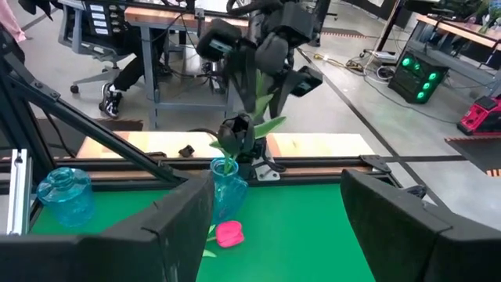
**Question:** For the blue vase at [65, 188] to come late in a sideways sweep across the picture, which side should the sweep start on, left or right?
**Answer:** Right

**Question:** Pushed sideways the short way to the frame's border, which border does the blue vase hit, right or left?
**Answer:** Left

